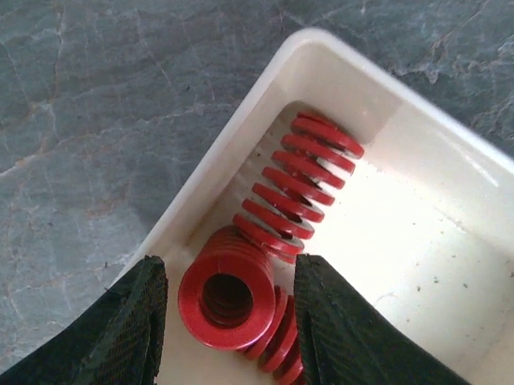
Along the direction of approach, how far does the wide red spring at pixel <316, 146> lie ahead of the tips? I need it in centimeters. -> About 5.5 centimeters, forward only.
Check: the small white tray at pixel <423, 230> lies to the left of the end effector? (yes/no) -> No.
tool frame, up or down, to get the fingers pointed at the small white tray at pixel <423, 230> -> You'd move down.
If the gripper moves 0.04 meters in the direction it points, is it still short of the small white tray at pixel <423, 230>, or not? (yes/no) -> Yes.
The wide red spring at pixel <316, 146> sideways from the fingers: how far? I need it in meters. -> Best guess: 0.030 meters to the right.
